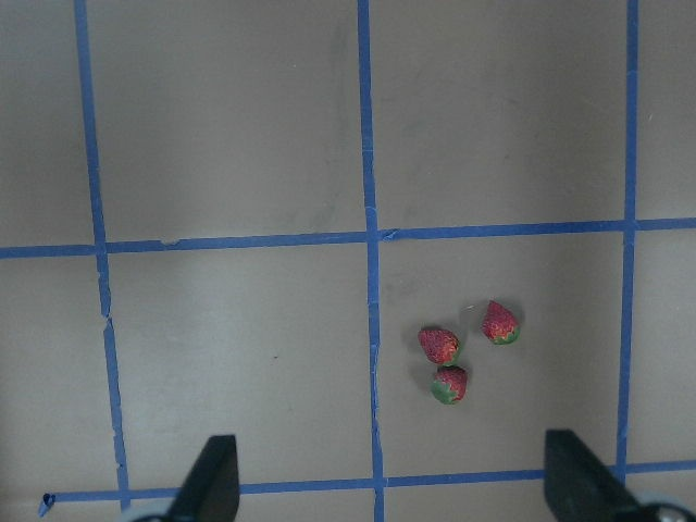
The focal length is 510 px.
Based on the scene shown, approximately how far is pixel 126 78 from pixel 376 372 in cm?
34.2

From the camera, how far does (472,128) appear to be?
447 millimetres

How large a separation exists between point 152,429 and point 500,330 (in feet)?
1.093

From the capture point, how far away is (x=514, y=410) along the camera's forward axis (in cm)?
48.3

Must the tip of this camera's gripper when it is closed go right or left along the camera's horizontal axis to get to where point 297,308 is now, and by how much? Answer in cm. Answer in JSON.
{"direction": "left", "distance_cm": 6.0}

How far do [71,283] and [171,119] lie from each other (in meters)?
0.173

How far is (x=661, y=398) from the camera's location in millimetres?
485

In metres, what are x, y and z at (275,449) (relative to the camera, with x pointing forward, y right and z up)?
(0.481, -0.070, -0.178)

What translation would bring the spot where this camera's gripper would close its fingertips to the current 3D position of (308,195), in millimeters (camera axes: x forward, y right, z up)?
(290, -49, 118)

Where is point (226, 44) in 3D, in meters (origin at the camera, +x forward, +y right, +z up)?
(0.431, -0.105, 0.187)

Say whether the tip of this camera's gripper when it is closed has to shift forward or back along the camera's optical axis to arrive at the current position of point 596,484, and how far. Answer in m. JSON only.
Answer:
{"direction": "back", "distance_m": 0.045}

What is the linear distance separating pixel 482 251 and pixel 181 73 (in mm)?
308

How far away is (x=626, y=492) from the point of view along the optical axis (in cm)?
11.3

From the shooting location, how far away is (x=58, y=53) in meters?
0.429

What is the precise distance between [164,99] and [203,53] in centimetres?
5.2

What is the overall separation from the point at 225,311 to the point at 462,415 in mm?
245

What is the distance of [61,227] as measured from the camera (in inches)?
17.63

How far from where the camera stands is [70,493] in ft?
1.578

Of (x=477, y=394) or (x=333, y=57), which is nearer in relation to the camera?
(x=333, y=57)

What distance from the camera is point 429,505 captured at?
49.3 cm

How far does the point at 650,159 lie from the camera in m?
0.454

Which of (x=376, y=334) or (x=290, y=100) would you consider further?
(x=376, y=334)

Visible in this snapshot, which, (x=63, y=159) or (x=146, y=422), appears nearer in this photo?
(x=63, y=159)

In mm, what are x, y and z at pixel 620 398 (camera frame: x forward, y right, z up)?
(483, 260, -131)

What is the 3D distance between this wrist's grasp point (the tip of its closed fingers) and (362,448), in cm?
34.5
